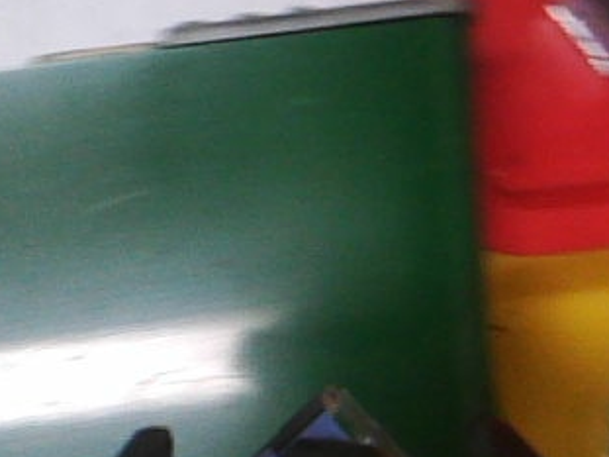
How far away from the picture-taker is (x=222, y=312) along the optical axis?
9.34 inches

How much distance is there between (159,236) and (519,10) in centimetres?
14.9

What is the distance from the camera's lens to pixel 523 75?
31.1cm

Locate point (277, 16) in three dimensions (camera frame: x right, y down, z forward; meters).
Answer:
(-0.007, -0.054, 0.246)

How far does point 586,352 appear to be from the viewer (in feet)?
0.981

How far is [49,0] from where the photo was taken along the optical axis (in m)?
0.319

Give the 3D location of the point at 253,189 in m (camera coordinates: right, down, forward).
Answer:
(-0.013, -0.010, 0.241)

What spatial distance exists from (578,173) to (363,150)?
9.7cm

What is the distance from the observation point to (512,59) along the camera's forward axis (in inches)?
12.28

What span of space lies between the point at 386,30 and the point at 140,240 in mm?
82

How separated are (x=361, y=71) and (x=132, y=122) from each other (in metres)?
0.059

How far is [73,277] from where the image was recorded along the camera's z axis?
0.238 meters

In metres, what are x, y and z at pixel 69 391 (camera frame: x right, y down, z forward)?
(-0.057, 0.039, 0.235)

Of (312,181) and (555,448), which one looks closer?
(312,181)

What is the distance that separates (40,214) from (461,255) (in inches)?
4.13

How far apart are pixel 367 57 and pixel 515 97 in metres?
0.084

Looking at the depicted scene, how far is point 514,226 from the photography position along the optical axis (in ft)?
0.908

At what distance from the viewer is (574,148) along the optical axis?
308 mm

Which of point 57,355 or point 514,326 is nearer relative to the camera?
point 57,355

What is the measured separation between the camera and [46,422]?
0.768 ft
